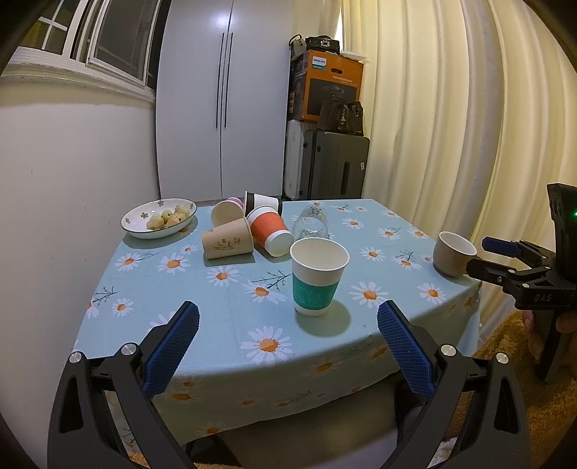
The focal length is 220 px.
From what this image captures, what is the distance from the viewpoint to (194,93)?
1.256 m

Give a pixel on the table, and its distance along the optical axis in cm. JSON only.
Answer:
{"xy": [224, 325], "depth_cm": 27.5}

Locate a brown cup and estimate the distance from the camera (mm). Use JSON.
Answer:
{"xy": [227, 244], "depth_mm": 382}

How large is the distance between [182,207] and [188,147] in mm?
1220

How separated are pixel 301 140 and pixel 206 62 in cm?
96.3

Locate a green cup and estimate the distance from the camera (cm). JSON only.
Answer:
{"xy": [317, 276], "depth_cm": 25.6}

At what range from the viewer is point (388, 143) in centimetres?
123.5

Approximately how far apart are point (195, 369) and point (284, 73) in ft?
6.100

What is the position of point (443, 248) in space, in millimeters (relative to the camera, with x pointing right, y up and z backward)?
(318, -14, -382)

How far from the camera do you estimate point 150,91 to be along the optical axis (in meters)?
1.084

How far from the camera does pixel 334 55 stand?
112.4cm

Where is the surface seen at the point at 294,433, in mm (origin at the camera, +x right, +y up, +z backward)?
(13, -523, -442)

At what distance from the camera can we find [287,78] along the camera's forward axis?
1.401 meters

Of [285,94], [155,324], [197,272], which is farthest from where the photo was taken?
[285,94]

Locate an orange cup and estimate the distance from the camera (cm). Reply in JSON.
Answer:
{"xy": [271, 231], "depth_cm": 40.6}

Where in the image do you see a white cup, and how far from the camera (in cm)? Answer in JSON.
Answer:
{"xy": [224, 213], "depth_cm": 47.2}

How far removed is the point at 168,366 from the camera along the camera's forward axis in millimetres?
70

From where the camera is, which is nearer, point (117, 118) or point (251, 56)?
point (117, 118)

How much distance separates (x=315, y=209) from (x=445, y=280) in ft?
1.081

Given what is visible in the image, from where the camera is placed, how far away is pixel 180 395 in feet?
0.694

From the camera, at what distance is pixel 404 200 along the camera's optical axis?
1.221 metres

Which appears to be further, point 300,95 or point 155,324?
point 300,95

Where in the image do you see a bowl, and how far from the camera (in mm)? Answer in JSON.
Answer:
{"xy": [159, 218], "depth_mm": 463}
